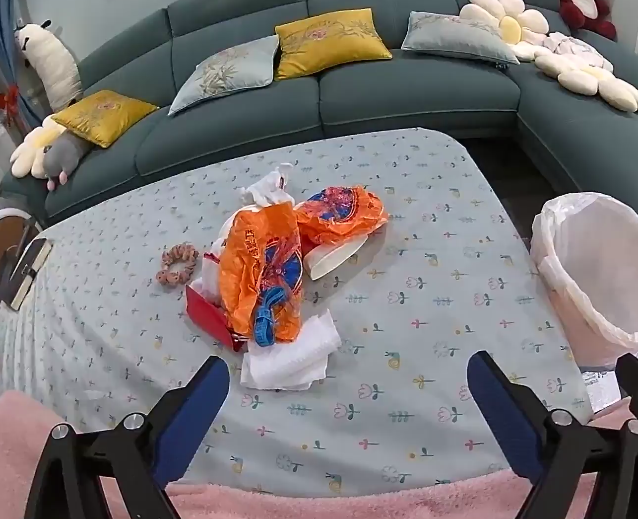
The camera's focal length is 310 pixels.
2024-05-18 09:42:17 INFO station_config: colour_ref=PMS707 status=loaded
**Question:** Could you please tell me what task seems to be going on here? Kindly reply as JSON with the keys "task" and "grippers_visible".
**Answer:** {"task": "clearing used wrappers and tissues off the table, probably into the lined bin", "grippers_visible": 2}

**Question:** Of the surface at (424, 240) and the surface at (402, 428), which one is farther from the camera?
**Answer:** the surface at (424, 240)

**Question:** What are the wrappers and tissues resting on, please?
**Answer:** They are on a table covered with a pale cloth patterned with small flowers and plants.

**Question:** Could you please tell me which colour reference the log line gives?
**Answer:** PMS707

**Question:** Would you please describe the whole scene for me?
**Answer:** Two black grippers with dark blue pads reach over a cloth-covered table that holds a pile of orange wrappers, white tissues and a scrunchie. A bin with a white liner stands to the right of the table. Behind it is a dark green sofa with yellow and grey cushions and several plush toys.

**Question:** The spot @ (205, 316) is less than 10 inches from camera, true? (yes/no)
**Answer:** no

